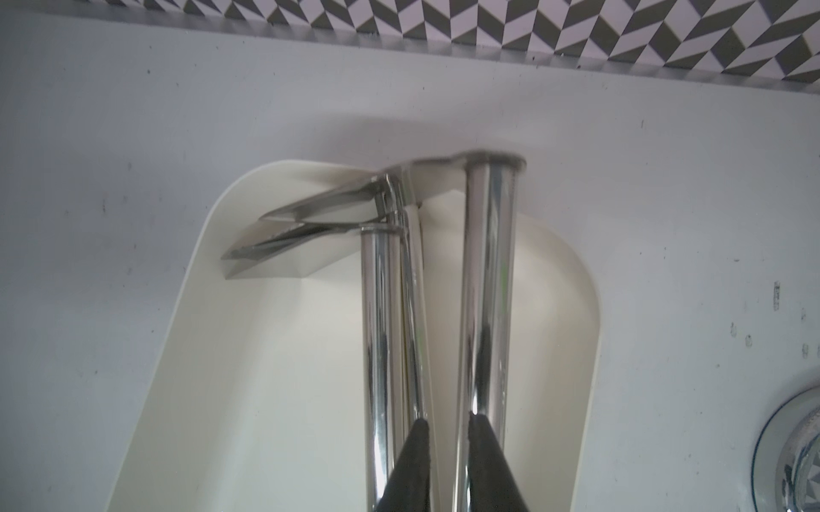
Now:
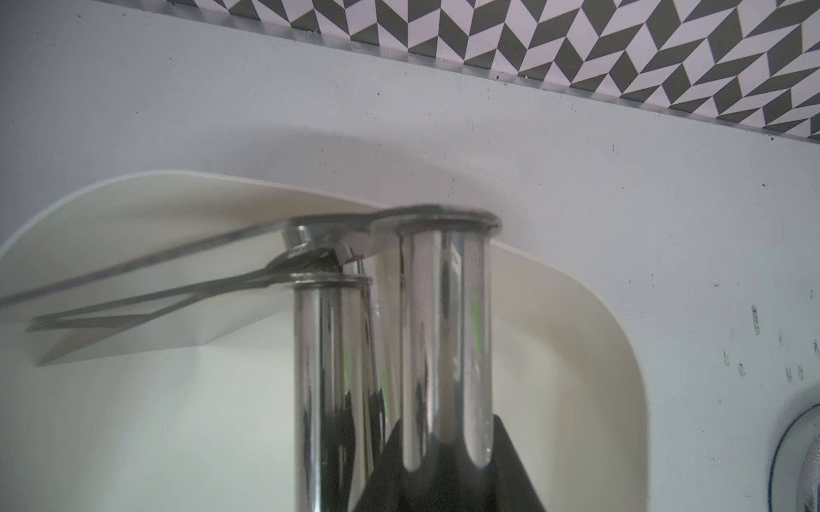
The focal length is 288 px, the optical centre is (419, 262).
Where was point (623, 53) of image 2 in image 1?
[661, 24]
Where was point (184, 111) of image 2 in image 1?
[283, 111]
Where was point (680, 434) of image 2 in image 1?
[670, 384]
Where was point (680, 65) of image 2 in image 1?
[729, 30]
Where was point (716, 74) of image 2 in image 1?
[773, 35]
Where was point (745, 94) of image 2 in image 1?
[813, 53]
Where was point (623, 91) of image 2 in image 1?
[666, 60]
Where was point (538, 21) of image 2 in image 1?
[570, 4]
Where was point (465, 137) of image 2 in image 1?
[498, 117]
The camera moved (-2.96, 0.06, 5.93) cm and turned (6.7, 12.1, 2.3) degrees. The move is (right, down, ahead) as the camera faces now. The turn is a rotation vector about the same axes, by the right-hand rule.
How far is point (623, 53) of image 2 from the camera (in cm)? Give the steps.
Same point in image 1: (661, 24)
Lens distortion: small, but non-square pixels can throw off triangulation
Depth by eye ≈ 23.9 cm
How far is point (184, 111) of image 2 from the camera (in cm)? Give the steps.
Same point in image 1: (283, 111)
Lens distortion: small, but non-square pixels can throw off triangulation
Depth by eye ≈ 21.8 cm
